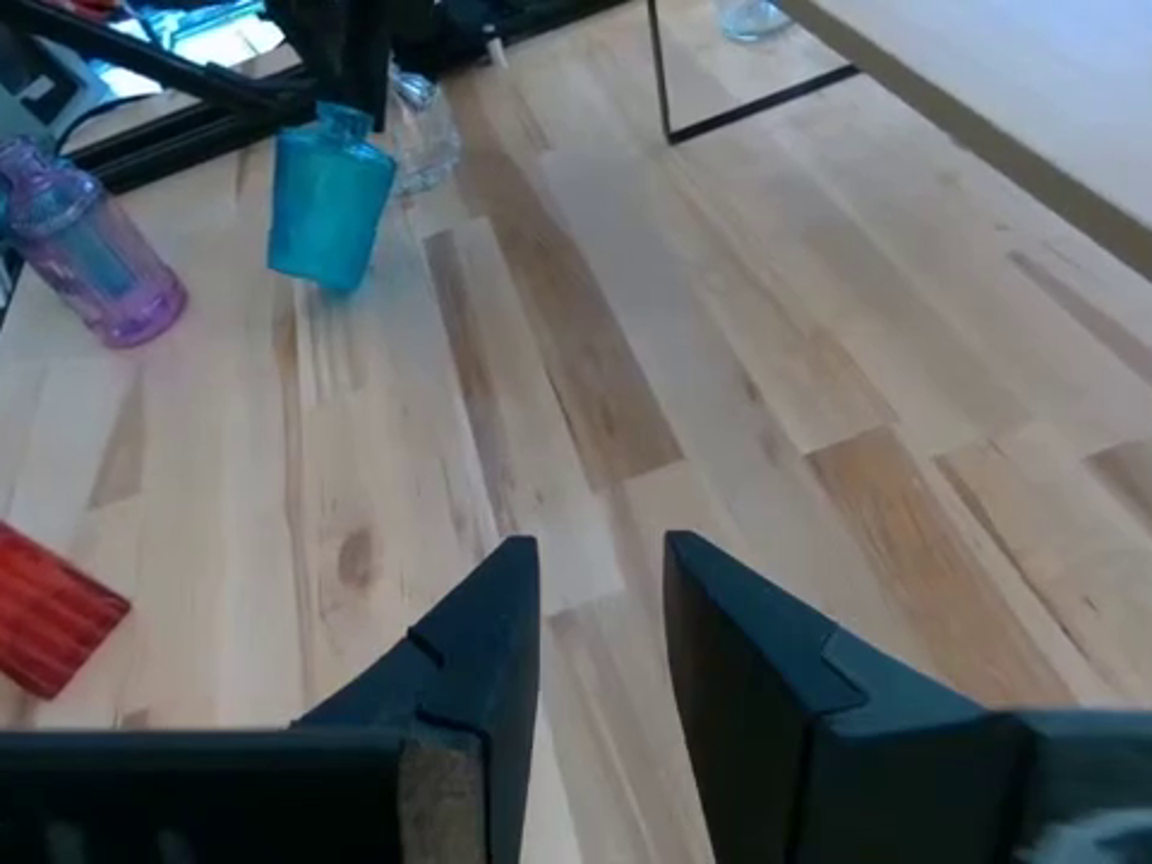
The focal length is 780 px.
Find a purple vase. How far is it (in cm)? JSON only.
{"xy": [78, 241], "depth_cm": 45.7}
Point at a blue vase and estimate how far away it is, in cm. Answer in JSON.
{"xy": [334, 171], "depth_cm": 43.8}
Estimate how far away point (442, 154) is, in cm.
53.3
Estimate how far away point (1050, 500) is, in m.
0.288
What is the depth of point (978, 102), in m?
0.212
